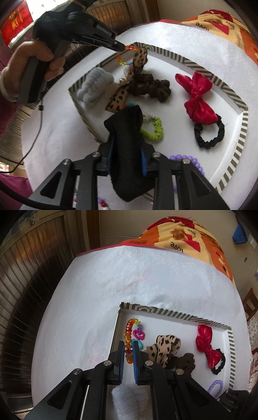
Query: Is point (x=73, y=273) less than 5 inches away from where the picture was taken? True or false?
Result: False.
Query: Compare the depth of point (x=92, y=372) and point (x=151, y=245); which is closer to the camera?
Result: Point (x=92, y=372).
Query: Can you tell me whether point (x=199, y=298) or point (x=101, y=336) is closer to the camera?
Result: Point (x=101, y=336).
Query: Tell me the distance from the camera to point (x=189, y=334). Round it. Say it as you would aloud.
Result: Seven inches.
Query: Say the depth of point (x=77, y=328). Round it. Say it as you would aloud.
Result: Seven inches.
Query: Estimate the real-world distance between point (x=199, y=298) and point (x=189, y=334). Round it. Say it as you would aloud.
Result: Four inches.
